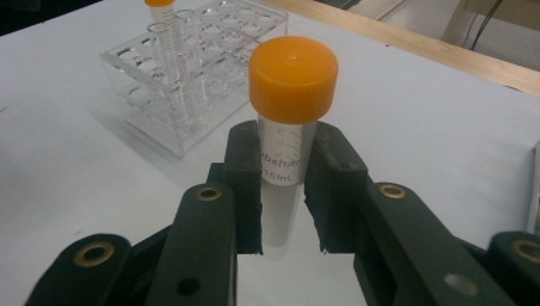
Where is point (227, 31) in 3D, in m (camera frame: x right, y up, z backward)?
(-0.038, 0.109, -0.271)

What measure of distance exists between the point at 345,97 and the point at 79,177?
262 millimetres

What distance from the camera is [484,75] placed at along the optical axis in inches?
15.56

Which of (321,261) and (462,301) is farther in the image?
(321,261)

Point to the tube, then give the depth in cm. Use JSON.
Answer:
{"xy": [291, 80], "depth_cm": 6.1}

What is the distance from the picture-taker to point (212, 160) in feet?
0.858

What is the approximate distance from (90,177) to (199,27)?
162 mm

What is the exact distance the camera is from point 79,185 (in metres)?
0.240

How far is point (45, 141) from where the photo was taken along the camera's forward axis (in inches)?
10.61

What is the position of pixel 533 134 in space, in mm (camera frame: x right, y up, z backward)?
(253, 18, -298)

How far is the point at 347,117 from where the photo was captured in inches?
11.98

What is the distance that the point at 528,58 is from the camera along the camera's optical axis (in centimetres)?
167.5

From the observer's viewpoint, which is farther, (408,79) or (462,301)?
(408,79)

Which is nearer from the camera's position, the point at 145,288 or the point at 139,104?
the point at 145,288

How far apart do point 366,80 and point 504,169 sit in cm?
15.4

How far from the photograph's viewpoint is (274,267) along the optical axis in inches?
8.04

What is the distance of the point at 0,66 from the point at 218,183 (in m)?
0.415

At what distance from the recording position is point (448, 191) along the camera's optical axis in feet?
0.821
